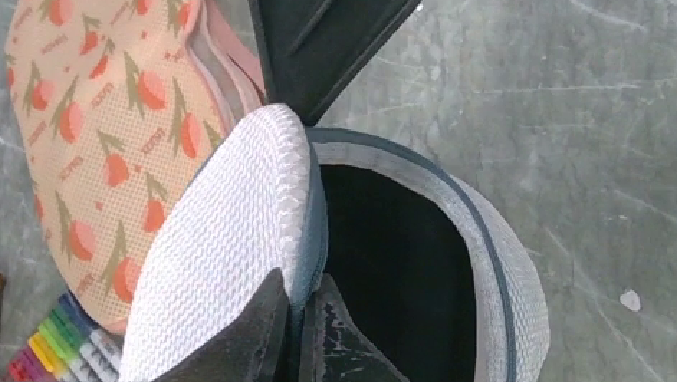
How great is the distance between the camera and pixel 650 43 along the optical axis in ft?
1.127

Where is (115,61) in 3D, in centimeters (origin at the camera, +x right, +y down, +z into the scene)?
(-15.6, -9.1, 43.4)

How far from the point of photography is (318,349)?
93mm

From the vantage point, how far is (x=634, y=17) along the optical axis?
350 millimetres

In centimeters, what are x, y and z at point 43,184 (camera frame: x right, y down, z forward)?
(-21.1, -0.5, 44.0)

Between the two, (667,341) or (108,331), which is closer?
(667,341)

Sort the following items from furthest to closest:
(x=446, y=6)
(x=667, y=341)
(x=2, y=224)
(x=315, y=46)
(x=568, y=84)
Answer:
(x=2, y=224)
(x=446, y=6)
(x=568, y=84)
(x=667, y=341)
(x=315, y=46)

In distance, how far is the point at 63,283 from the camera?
0.449m

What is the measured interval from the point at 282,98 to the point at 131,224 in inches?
8.56

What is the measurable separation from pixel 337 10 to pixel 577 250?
0.193 m

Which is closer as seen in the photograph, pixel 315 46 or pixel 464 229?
pixel 464 229

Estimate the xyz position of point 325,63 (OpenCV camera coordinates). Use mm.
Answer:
(-5, -46, 228)

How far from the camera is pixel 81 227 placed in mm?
419

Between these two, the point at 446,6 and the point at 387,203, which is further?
the point at 446,6

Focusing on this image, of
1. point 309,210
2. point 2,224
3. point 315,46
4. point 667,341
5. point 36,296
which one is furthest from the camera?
point 2,224

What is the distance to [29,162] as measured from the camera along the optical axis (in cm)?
45.1

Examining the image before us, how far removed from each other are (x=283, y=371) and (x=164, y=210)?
13.24 inches

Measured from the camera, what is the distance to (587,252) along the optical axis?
0.326 meters

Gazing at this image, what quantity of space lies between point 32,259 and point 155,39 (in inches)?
7.67

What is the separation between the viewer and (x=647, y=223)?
0.320m

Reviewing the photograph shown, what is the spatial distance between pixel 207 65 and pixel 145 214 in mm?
106

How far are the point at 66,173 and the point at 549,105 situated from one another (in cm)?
32.0

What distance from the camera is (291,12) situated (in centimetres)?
22.0
